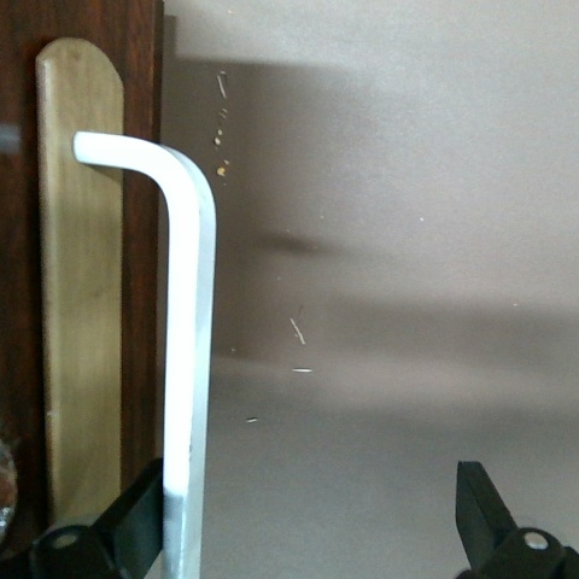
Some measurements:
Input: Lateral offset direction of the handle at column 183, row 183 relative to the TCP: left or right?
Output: left
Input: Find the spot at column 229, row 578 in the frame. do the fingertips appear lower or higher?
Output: higher
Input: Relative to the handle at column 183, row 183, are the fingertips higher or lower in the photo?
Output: lower
